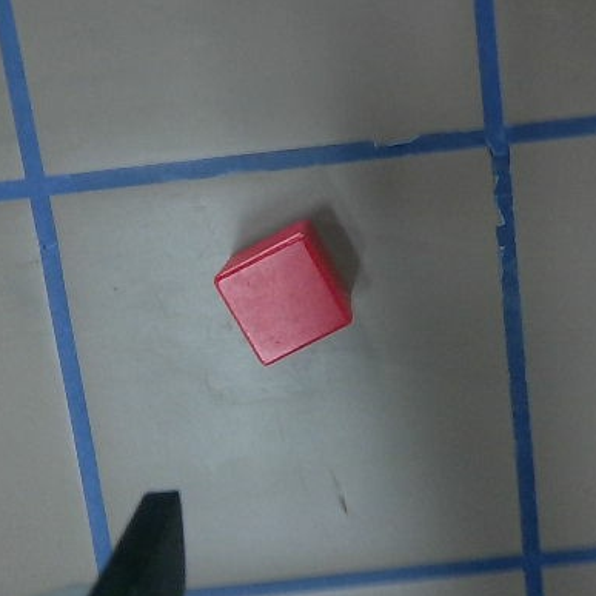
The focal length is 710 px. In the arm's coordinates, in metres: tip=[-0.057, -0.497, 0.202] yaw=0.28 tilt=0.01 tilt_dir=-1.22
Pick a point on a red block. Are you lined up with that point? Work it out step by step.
Red block: pixel (285, 298)
Where the gripper would land: (365, 302)
Gap right in the image: about -0.039 m
Gap up in the image: about 0.013 m
Image right, in the arm's axes = (cos(yaw), sin(yaw)) = (cos(0.28), sin(0.28)) = (0.961, 0.276)
Image up, in the arm's axes = (-sin(yaw), cos(yaw)) = (-0.276, 0.961)
Move = gap right * image right + gap up * image up = -0.039 * (0.961, 0.276) + 0.013 * (-0.276, 0.961) = (-0.041, 0.002) m
Target = tip + move = (-0.057, -0.497) + (-0.041, 0.002) = (-0.098, -0.495) m
Length of the move = sqrt((-0.041)^2 + 0.002^2) = 0.041 m
Lined up (within 0.02 m)? 0.041 >= 0.02, so no
